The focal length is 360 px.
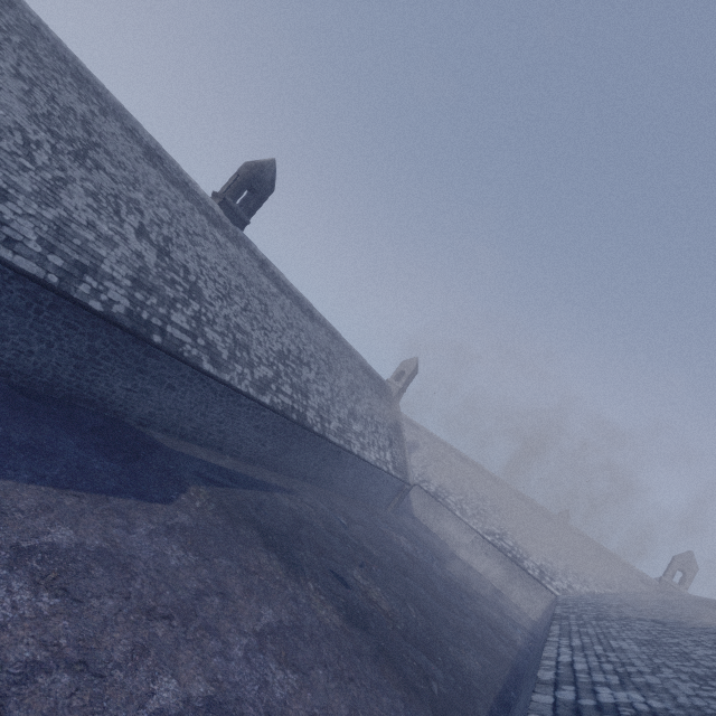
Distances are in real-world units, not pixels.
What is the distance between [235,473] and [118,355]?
656 cm

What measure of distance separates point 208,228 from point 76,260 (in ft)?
24.3

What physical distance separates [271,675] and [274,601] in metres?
2.17

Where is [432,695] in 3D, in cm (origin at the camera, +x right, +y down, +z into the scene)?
(207, 940, 998)

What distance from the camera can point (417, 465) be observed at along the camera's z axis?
42.6 metres

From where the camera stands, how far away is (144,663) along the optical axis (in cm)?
549

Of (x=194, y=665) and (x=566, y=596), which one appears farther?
(x=566, y=596)

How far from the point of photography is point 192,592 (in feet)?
24.5

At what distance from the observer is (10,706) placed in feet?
13.3

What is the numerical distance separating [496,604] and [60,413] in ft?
96.2

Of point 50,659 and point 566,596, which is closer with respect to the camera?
point 50,659

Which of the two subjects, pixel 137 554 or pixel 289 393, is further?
pixel 289 393

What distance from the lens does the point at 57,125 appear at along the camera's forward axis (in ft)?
36.7

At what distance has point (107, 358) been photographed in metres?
11.3

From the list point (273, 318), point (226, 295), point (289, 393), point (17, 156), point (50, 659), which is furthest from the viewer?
point (273, 318)

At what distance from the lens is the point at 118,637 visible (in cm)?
559

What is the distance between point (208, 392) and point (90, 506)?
22.3ft

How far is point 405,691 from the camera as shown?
929cm

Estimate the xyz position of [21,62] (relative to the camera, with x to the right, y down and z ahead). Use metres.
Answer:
(-10.12, -8.91, 10.78)

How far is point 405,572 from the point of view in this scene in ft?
60.5

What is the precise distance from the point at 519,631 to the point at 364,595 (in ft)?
58.0

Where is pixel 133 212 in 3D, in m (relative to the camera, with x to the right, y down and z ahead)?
(-8.08, -5.26, 12.89)

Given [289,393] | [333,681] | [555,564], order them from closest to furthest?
[333,681], [289,393], [555,564]
